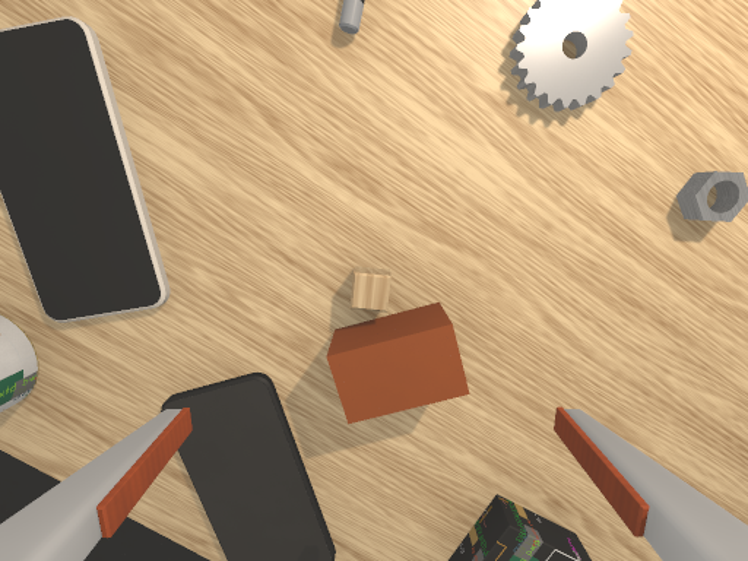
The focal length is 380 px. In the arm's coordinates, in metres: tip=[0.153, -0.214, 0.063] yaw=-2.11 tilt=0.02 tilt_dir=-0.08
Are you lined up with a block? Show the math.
Block: at (396, 363)
Spot straight below the gripper: (374, 307)
Offset right in the picture ≈ 0.012 m
Offset up in the picture ≈ -0.023 m
Picture right, in the arm's axes = (cos(yaw), sin(yaw)) = (cos(-2.11), sin(-2.11)) = (-0.513, -0.858)
Picture up, in the arm's axes = (-sin(yaw), cos(yaw)) = (0.858, -0.513)
Move = offset right × picture right + offset up × picture up = 0.012 × (-0.513, -0.858) + (-0.023) × (0.858, -0.513) = (-0.026, 0.002) m
New position = tip + move = (0.153, -0.214) + (-0.026, 0.002) = (0.127, -0.212) m
Distance to move = √((-0.026)² + 0.002²) = 0.026 m
Lined up (within 0.02 m)? 0.026 ≥ 0.02, so no
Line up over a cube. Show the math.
Cube: at (370, 289)
Spot straight below the gripper: (374, 307)
Offset right in the picture ≈ -0.003 m
Offset up in the picture ≈ 0.010 m
Picture right, in the arm's axes = (cos(yaw), sin(yaw)) = (cos(-2.11), sin(-2.11)) = (-0.513, -0.858)
Picture up, in the arm's axes = (-sin(yaw), cos(yaw)) = (0.858, -0.513)
Move = offset right × picture right + offset up × picture up = -0.003 × (-0.513, -0.858) + 0.010 × (0.858, -0.513) = (0.010, -0.003) m
New position = tip + move = (0.153, -0.214) + (0.010, -0.003) = (0.163, -0.217) m
Distance to move = √(0.010² + (-0.003)²) = 0.010 m
Lined up already (within 0.02 m)? 0.010 < 0.02, so yes
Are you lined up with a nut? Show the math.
Nut: at (725, 199)
Spot straight below the gripper: (374, 307)
Offset right in the picture ≈ 0.193 m
Offset up in the picture ≈ 0.059 m
Picture right, in the arm's axes = (cos(yaw), sin(yaw)) = (cos(-2.11), sin(-2.11)) = (-0.513, -0.858)
Picture up, in the arm's axes = (-sin(yaw), cos(yaw)) = (0.858, -0.513)
Move = offset right × picture right + offset up × picture up = 0.193 × (-0.513, -0.858) + 0.059 × (0.858, -0.513) = (-0.048, -0.196) m
New position = tip + move = (0.153, -0.214) + (-0.048, -0.196) = (0.105, -0.410) m
Distance to move = √((-0.048)² + (-0.196)²) = 0.202 m
Lined up (within 0.02 m)? 0.202 ≥ 0.02, so no
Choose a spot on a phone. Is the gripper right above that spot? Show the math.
Phone: at (252, 472)
Spot straight below the gripper: (374, 307)
Offset right in the picture ≈ -0.078 m
Offset up in the picture ≈ -0.114 m
Picture right, in the arm's axes = (cos(yaw), sin(yaw)) = (cos(-2.11), sin(-2.11)) = (-0.513, -0.858)
Picture up, in the arm's axes = (-sin(yaw), cos(yaw)) = (0.858, -0.513)
Move = offset right × picture right + offset up × picture up = -0.078 × (-0.513, -0.858) + (-0.114) × (0.858, -0.513) = (-0.058, 0.125) m
New position = tip + move = (0.153, -0.214) + (-0.058, 0.125) = (0.095, -0.089) m
Distance to move = √((-0.058)² + 0.125²) = 0.138 m
Lined up (within 0.02 m)? 0.138 ≥ 0.02, so no
